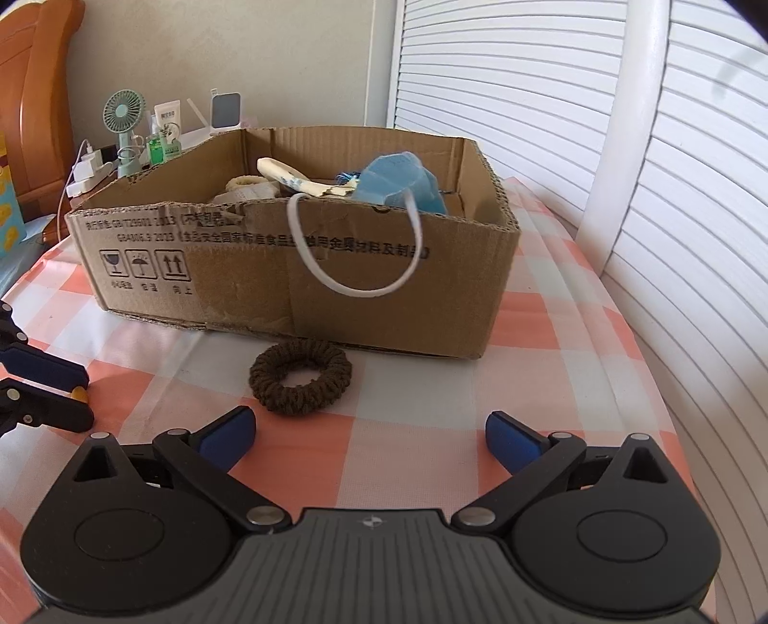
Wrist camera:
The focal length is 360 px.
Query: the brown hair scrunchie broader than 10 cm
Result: No
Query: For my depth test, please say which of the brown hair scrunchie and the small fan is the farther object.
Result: small fan
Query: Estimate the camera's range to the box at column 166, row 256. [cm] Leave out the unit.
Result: 16.3
